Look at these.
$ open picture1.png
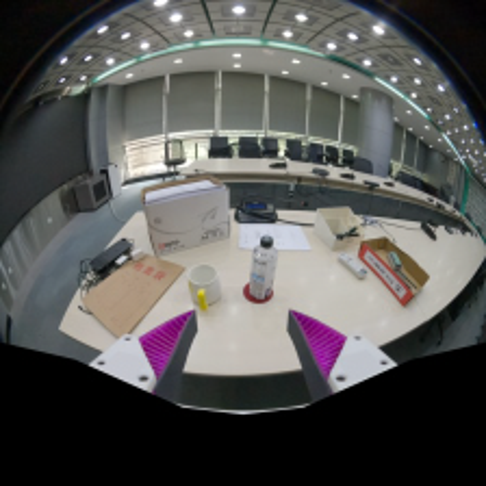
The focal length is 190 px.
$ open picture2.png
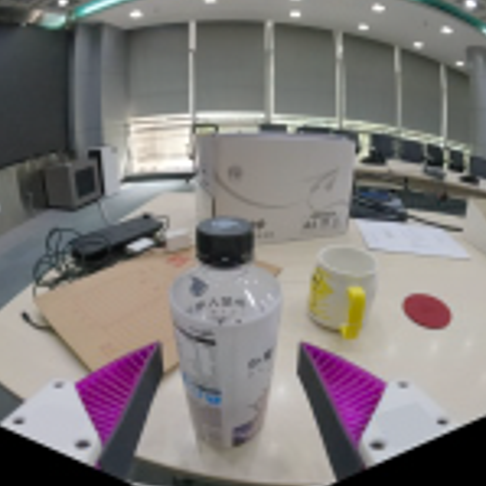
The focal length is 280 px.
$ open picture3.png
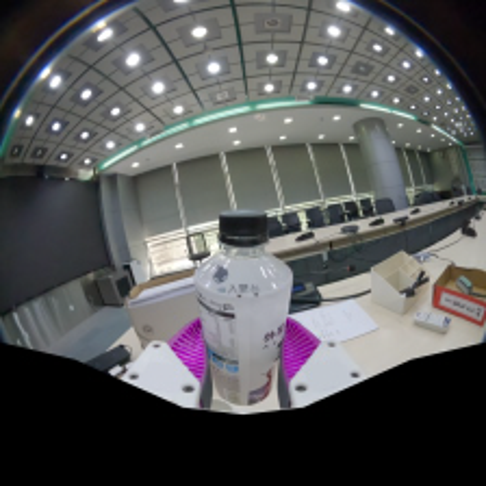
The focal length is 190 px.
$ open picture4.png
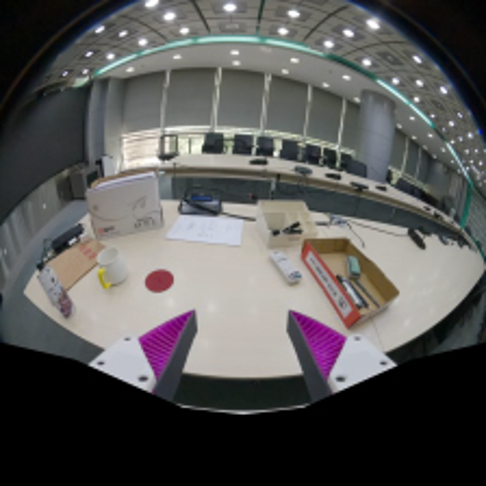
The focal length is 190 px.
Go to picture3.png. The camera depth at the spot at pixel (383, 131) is 2.91 m.
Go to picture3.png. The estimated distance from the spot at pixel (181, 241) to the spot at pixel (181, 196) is 1.26 m.
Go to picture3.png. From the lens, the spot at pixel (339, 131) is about 4.12 m away.
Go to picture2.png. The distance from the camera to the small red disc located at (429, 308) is 0.37 m.
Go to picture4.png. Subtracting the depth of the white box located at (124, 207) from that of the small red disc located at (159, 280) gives -0.10 m.
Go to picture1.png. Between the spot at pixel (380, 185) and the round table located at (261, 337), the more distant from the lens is the spot at pixel (380, 185).
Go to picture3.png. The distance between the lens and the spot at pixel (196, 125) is 2.96 m.
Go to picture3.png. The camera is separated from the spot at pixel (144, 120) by 2.22 m.
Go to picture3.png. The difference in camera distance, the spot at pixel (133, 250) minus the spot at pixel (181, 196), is -0.85 m.
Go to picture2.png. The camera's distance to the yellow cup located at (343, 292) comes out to 0.32 m.
